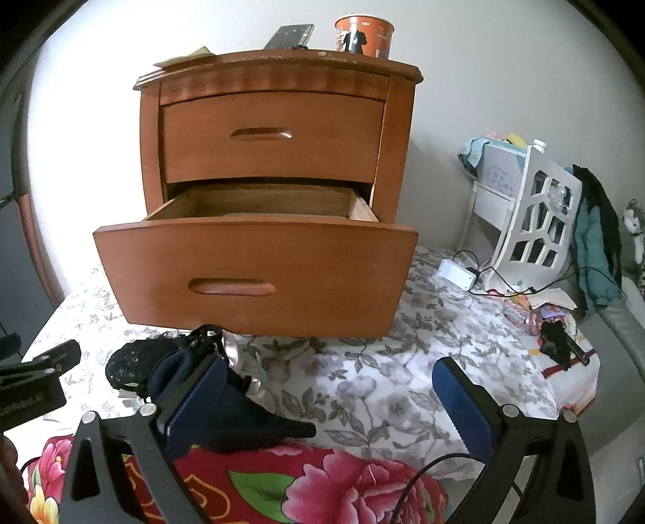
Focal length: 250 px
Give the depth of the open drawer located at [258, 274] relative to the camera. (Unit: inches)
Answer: 9.6 inches.
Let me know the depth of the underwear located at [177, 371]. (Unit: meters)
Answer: 0.215 meters.
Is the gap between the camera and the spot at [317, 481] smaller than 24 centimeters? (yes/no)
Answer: Yes.
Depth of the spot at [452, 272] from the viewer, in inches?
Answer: 25.7 inches.
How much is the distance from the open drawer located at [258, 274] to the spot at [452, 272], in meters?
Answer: 0.595 meters.
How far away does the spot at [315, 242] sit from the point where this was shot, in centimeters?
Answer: 22.9 centimeters.
